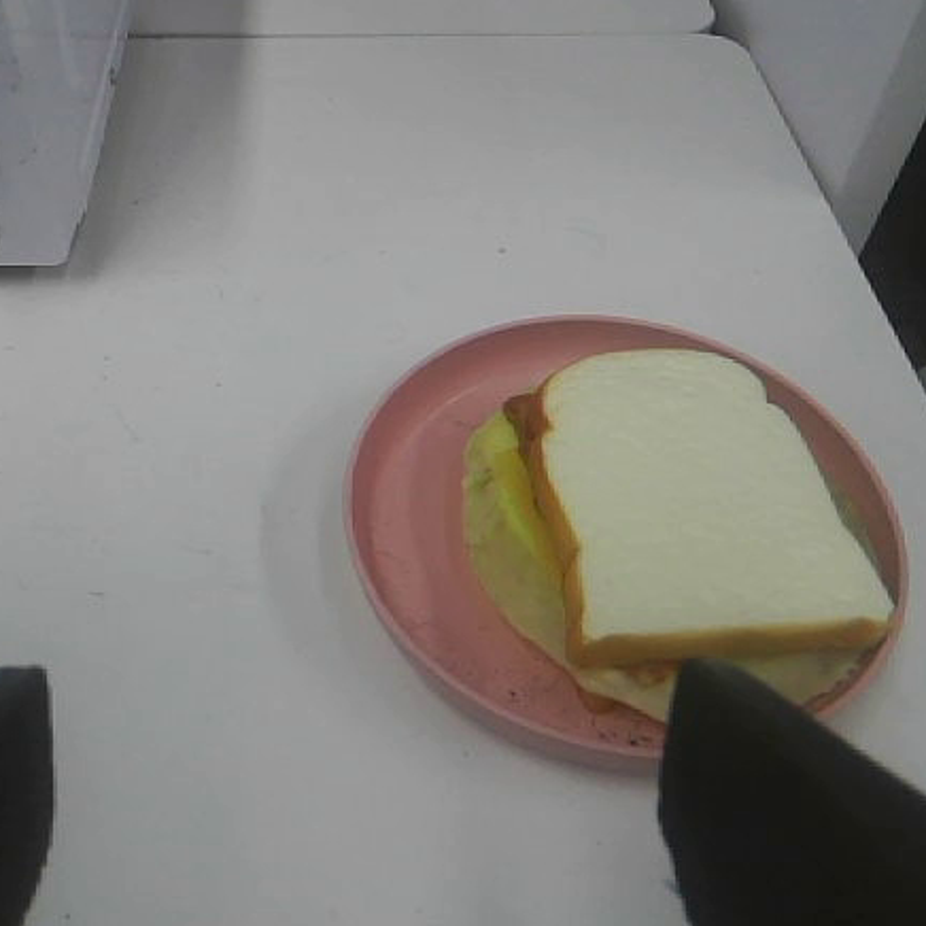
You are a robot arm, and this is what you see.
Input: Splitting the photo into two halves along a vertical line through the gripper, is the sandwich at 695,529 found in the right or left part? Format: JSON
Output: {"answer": "right"}
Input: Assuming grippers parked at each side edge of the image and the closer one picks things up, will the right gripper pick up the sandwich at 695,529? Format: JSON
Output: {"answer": "yes"}
